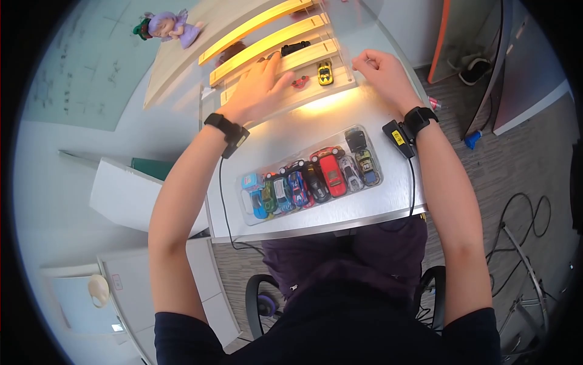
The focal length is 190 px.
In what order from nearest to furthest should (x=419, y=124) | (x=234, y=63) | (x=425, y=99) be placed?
(x=419, y=124) < (x=425, y=99) < (x=234, y=63)

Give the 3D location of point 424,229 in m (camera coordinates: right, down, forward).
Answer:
(0.299, 0.103, 0.370)

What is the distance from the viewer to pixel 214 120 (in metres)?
0.268

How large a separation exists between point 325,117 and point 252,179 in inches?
7.51

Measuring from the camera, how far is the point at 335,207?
0.347 meters

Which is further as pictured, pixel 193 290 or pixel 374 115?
pixel 374 115

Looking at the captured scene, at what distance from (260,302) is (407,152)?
1.326m

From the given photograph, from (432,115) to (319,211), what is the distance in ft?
0.898

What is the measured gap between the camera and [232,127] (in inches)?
11.17

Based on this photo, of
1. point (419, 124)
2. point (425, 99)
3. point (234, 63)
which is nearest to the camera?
point (419, 124)

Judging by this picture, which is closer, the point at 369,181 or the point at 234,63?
the point at 369,181

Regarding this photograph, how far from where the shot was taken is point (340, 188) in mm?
303

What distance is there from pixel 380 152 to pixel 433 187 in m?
0.115

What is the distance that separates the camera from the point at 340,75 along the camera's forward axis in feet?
1.090

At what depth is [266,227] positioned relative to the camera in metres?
0.407

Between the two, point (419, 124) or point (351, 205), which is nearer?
point (419, 124)

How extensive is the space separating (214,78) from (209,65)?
0.098 meters

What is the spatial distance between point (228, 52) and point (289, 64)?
0.800ft

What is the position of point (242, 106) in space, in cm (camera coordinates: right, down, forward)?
(-9.7, -13.2, 28.3)

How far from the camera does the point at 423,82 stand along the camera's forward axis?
2.836 feet

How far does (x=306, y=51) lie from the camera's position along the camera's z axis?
31.3 centimetres

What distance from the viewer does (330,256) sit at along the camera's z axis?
477mm

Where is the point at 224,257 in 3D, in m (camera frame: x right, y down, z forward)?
(-0.626, 0.590, 1.389)
